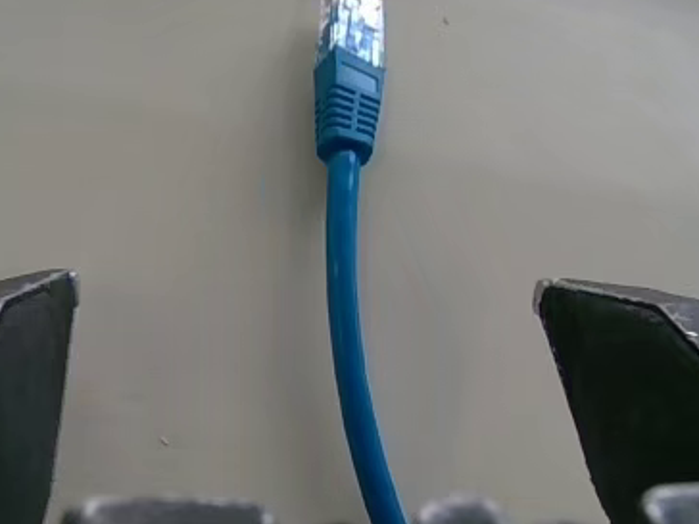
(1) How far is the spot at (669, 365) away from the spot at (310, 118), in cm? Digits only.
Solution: 9.8
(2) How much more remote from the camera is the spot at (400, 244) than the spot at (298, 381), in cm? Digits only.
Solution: 2.3
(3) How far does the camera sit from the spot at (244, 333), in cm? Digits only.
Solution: 12.3
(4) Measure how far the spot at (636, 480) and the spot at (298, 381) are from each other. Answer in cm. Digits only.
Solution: 5.4
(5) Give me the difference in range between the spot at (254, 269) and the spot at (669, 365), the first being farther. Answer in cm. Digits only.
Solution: 5.4
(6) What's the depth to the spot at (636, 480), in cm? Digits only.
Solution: 8.1
